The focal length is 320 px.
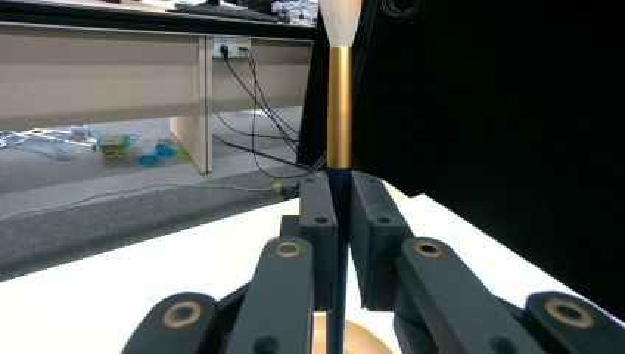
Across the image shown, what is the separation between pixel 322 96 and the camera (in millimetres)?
1499

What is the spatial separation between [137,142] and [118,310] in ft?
5.977

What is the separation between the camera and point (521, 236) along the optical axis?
87.3cm

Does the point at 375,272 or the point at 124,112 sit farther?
the point at 124,112

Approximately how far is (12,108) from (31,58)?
198 millimetres

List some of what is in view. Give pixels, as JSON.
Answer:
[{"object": "brush", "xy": [339, 111]}]

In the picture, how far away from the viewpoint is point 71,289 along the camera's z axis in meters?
0.303

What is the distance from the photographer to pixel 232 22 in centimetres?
108.8

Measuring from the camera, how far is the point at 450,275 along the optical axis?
63 mm

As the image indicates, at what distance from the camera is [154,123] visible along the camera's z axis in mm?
2160

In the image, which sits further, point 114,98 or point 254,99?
point 254,99

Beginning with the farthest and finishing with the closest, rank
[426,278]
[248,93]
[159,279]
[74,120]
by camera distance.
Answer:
[248,93] → [74,120] → [159,279] → [426,278]

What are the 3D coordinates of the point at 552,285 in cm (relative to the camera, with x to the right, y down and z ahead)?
(28.3, 12.8, 37.5)

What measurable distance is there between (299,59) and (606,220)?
4.556 ft

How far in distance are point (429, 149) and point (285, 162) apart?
1013mm

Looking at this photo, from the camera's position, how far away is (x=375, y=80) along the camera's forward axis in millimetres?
1212

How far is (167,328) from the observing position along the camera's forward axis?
53mm

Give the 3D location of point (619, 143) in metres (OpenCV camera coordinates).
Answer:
(0.657, -0.072, 0.680)
